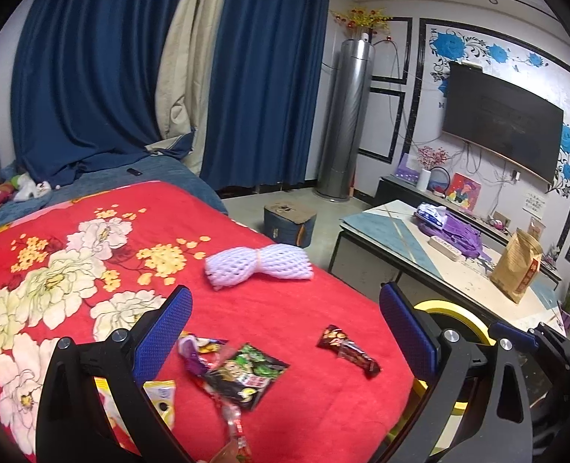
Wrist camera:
please estimate depth for the yellow packet near (160, 397) Depth: 13.4 cm.
please estimate depth for the dark candy bar wrapper near (349, 350) Depth: 21.2 cm.
please estimate depth for the purple wrapper near (193, 352) Depth: 16.6 cm.
please estimate depth for the low coffee table near (451, 264) Depth: 72.8 cm.
please estimate depth for the spot at pixel (439, 130) Depth: 166.6 cm.
